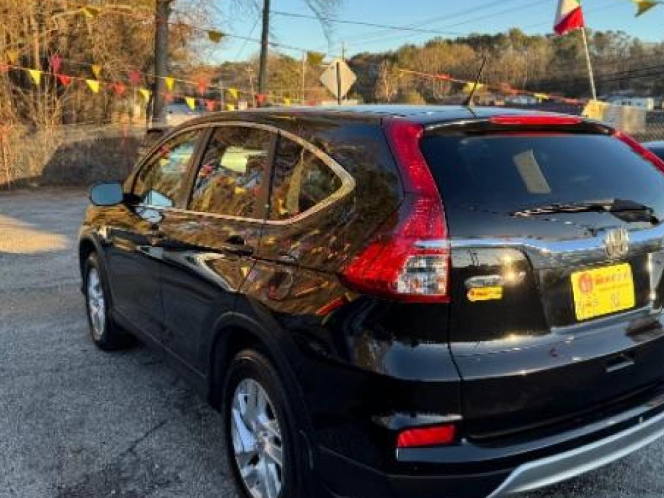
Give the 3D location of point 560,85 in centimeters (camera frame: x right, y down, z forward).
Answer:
(2214, -1581, 6290)

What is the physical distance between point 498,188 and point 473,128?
30 cm

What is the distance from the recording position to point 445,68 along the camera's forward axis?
52831mm

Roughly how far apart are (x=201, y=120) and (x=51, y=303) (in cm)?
357

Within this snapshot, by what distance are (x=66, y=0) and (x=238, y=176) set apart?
2309 cm

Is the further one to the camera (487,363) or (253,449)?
(253,449)

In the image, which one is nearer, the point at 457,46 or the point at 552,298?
the point at 552,298

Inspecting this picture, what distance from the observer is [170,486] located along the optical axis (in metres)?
3.14

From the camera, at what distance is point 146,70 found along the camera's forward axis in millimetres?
26477

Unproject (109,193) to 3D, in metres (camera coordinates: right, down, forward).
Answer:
(-1.38, -0.35, 4.31)

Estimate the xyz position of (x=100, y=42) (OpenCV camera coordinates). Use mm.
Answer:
(-8040, -7198, 23909)

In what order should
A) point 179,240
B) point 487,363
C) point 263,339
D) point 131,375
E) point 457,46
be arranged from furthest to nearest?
point 457,46 → point 131,375 → point 179,240 → point 263,339 → point 487,363

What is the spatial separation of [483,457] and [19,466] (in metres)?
2.38

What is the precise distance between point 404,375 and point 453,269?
14.6 inches

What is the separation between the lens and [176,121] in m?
27.5

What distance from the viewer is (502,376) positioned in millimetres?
2160

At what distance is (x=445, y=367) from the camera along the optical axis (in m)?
2.11

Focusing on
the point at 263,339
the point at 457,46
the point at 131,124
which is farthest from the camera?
the point at 457,46

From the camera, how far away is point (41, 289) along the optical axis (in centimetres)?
708

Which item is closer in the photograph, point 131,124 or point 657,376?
point 657,376

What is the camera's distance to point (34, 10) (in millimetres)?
22281

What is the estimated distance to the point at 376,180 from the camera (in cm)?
231

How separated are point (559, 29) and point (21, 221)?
42.2 feet
